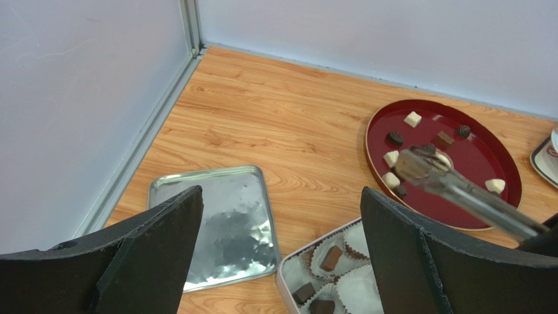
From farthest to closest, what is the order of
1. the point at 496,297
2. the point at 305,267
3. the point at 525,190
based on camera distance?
the point at 525,190, the point at 305,267, the point at 496,297

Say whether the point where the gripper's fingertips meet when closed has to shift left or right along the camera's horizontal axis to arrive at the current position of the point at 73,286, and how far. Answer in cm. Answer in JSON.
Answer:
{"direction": "left", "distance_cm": 4.2}

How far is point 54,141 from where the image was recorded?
37.4 cm

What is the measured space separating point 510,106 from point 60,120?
2.996 ft

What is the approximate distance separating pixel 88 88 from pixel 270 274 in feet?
1.250

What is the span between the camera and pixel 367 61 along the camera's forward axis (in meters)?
0.676

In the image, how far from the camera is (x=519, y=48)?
0.584 meters

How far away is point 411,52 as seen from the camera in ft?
2.086

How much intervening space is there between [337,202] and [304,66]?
14.42 inches

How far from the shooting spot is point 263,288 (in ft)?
1.300

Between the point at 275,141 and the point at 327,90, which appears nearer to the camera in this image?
the point at 275,141

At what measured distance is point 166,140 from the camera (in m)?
0.520

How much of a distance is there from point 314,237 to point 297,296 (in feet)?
0.325

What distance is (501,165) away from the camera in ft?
1.849

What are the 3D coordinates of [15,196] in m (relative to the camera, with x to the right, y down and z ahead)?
(-0.321, 0.044, 0.337)

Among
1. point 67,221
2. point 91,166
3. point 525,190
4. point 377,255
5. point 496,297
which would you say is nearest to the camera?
point 496,297

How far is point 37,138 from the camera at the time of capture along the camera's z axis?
0.349 metres

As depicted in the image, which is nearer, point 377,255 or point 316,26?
point 377,255

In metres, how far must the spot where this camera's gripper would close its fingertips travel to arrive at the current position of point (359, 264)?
0.307

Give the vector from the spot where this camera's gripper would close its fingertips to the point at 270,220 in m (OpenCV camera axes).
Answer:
(-0.018, 0.077, 0.303)

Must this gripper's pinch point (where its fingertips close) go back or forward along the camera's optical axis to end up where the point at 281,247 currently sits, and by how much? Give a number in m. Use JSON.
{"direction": "forward", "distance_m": 0.283}

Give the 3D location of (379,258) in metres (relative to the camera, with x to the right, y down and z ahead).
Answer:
(0.041, 0.042, 0.120)

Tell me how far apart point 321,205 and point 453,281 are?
415mm

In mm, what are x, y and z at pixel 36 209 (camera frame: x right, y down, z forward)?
(-324, 65, 369)

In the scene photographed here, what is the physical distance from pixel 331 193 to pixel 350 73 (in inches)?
13.64

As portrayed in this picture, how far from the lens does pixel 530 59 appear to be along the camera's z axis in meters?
0.597

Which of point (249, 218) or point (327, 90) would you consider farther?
point (327, 90)
